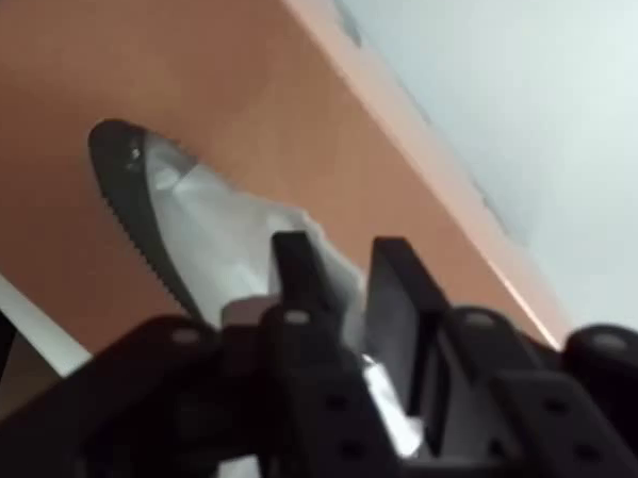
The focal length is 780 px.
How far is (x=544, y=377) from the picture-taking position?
0.365ft

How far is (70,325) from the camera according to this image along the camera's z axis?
0.23m

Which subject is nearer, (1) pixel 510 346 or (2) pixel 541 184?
(1) pixel 510 346

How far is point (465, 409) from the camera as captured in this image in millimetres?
120

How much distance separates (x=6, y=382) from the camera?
1.540 feet

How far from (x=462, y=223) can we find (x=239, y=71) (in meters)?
0.07

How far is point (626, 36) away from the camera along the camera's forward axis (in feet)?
1.06

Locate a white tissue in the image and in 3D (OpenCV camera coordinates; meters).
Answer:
(209,230), at (-0.028, -0.002, 0.199)

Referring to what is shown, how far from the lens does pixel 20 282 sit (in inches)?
8.67

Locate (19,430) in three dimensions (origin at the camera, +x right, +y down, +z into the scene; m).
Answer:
(-0.037, 0.024, 0.094)

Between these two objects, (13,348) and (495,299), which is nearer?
(495,299)

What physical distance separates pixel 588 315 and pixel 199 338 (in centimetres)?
31.4

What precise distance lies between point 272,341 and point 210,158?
8.9 centimetres

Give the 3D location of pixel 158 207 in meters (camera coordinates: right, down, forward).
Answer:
(-0.042, -0.008, 0.202)

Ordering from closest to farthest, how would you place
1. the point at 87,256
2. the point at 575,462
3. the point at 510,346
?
the point at 575,462 → the point at 510,346 → the point at 87,256

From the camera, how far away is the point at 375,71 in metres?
0.25

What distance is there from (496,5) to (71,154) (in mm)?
187

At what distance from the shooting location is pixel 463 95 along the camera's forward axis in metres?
0.33
